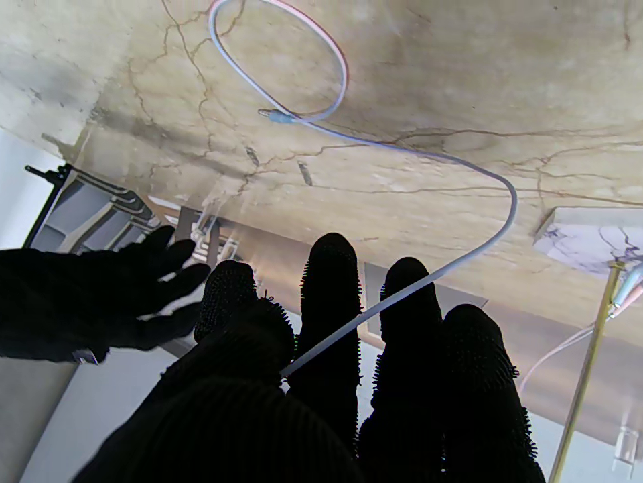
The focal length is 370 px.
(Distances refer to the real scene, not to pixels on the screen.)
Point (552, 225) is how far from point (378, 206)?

~0.152 metres

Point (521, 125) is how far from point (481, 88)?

~0.029 metres

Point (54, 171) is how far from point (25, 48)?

~0.794 metres

